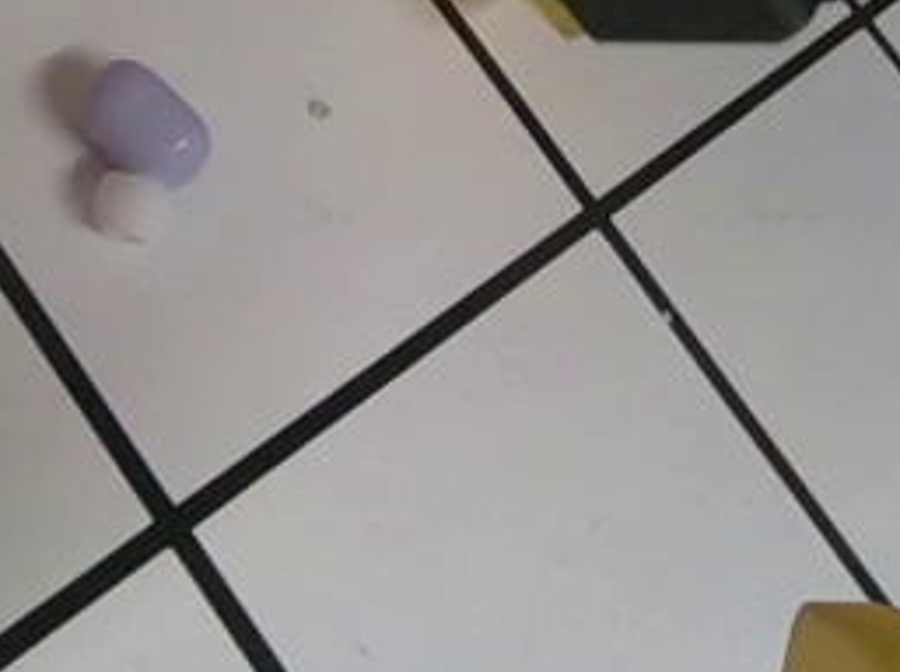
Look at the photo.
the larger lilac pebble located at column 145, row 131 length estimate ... 0.020 m
